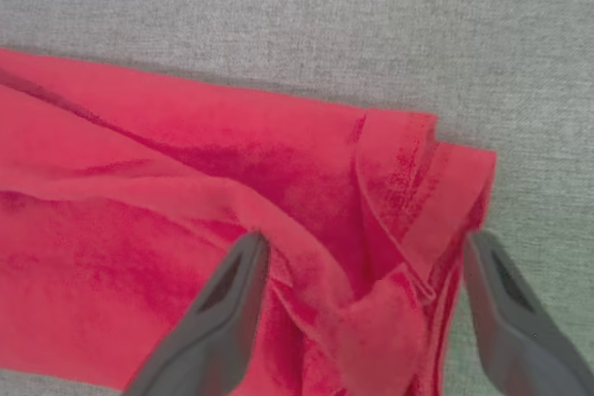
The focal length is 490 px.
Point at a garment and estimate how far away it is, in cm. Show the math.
Pixel: (24, 202)
Endpoints: (62, 377), (116, 66)
Span in the image = √((116 - 62)² + (377 - 66)²) = 316 px
Physical span ≈ 10.6 cm
Distance from the camera = focal length × physical span / span in the image = 490 × 10.6 / 316 = 16.4 cm
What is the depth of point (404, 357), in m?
0.13
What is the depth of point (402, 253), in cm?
13.0
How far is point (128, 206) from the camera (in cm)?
16.1
